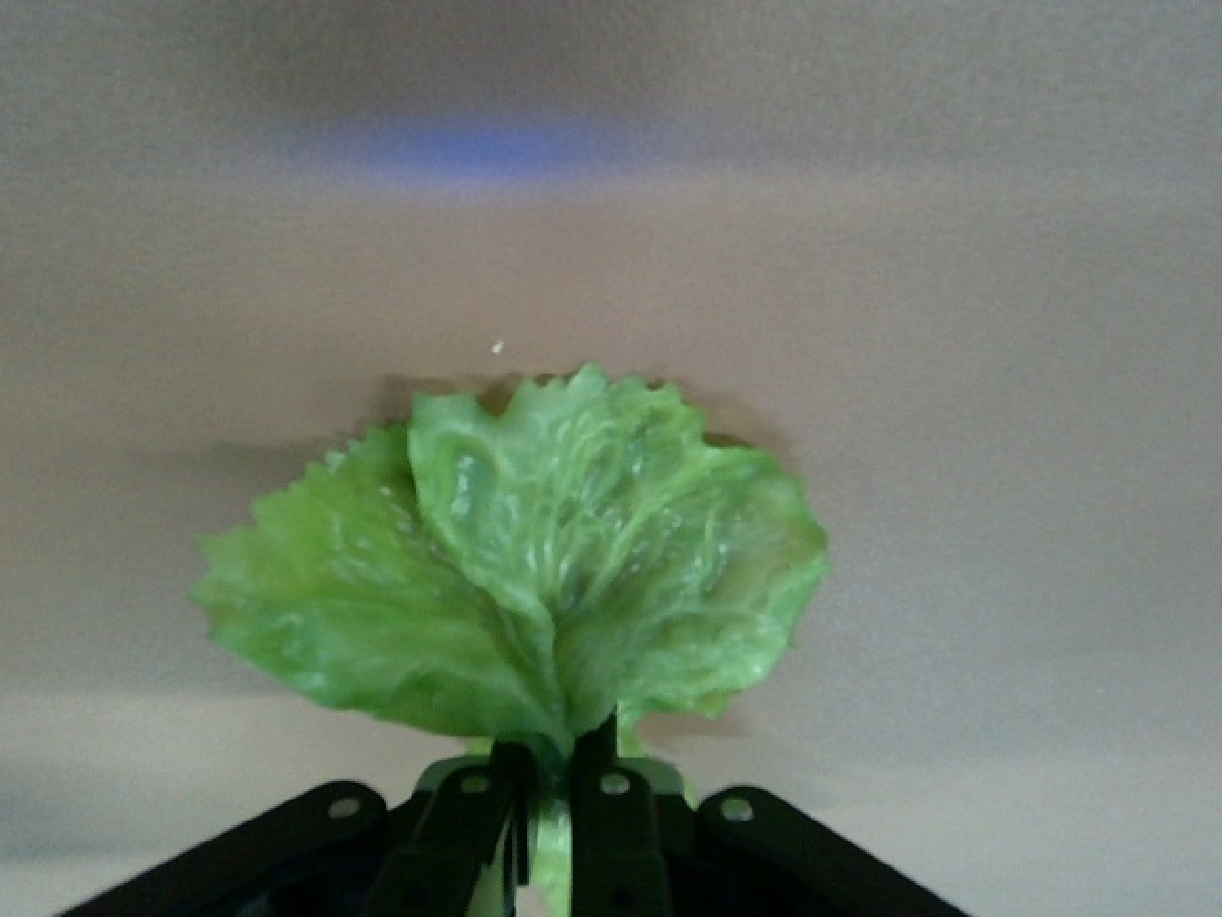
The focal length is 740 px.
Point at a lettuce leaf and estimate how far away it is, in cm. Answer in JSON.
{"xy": [537, 568], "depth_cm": 12.2}
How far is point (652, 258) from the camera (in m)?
0.10
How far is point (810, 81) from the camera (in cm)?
8.9
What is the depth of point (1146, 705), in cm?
19.4
